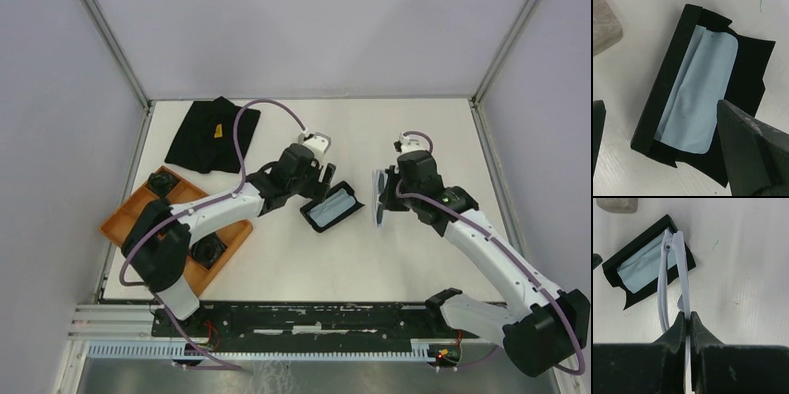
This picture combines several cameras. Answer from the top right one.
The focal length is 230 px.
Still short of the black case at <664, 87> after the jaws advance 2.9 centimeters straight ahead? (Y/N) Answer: Y
